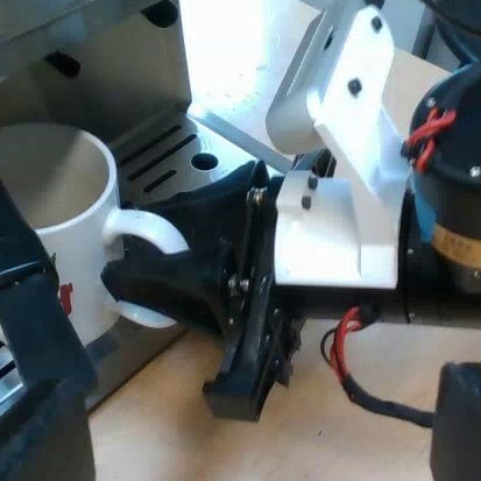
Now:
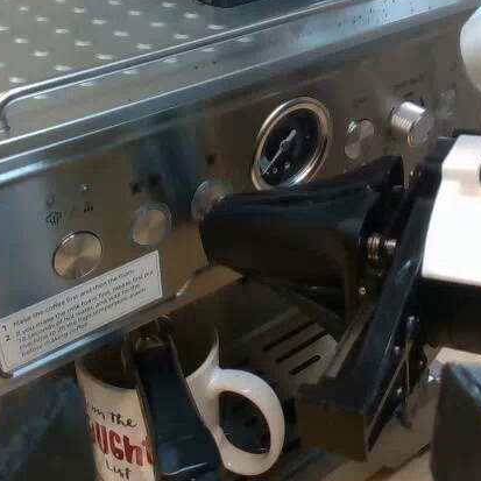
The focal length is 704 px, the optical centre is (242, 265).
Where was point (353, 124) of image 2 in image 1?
out of view
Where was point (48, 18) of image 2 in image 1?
out of view
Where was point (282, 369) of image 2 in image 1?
[137, 186]
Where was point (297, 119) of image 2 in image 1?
out of view
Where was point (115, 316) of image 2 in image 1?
out of view
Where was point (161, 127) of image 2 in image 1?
out of view
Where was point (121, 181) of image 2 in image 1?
out of view
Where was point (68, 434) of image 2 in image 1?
on the gripper
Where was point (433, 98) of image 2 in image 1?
out of view
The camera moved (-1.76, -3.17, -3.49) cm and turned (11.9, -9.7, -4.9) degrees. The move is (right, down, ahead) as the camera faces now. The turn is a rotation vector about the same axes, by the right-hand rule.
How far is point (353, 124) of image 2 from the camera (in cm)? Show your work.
Match in image 1: out of view, so can't triangulate
Estimated depth ≈ 32.2 cm
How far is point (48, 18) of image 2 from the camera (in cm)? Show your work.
Match in image 1: out of view, so can't triangulate
Estimated depth ≈ 30.6 cm
